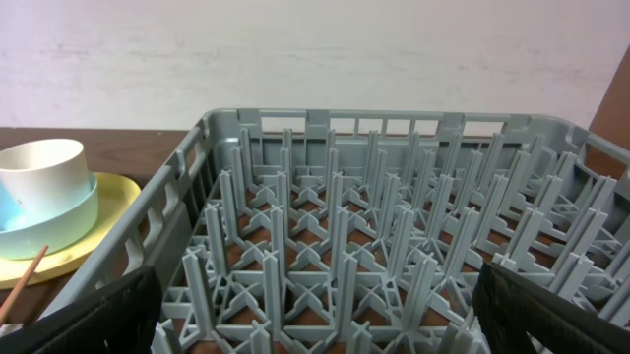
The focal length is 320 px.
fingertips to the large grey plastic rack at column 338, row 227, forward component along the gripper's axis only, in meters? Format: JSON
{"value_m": 0.156}
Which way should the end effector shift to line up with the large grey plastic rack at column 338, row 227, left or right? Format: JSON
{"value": "right"}
